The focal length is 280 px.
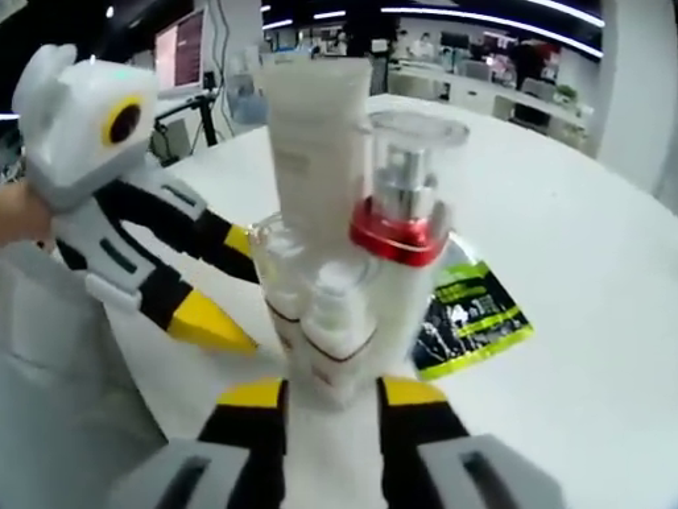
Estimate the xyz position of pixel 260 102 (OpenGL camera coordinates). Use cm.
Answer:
(-98.8, 193.3, -303.4)

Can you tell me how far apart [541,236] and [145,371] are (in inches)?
18.29

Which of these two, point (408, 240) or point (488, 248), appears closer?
point (408, 240)

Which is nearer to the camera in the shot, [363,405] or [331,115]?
[331,115]

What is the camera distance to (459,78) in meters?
2.171

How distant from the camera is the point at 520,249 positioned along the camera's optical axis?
278 mm

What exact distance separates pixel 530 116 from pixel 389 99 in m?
2.533

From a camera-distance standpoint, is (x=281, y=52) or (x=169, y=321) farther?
(x=281, y=52)

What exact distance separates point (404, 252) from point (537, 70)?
163.06 inches

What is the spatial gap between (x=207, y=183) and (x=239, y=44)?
4.349 metres

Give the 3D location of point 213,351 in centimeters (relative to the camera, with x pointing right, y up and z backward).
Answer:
(-10.2, -7.9, -19.9)

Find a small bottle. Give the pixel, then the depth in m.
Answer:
(334, 321), 0.103 m

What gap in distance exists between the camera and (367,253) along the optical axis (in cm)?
10.7

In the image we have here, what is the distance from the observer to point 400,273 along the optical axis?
10.5cm

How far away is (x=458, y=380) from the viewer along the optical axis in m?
0.175

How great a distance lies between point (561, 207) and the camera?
1.160 ft

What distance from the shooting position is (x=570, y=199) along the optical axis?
0.376 meters

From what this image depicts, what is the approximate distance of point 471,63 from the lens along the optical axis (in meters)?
2.856
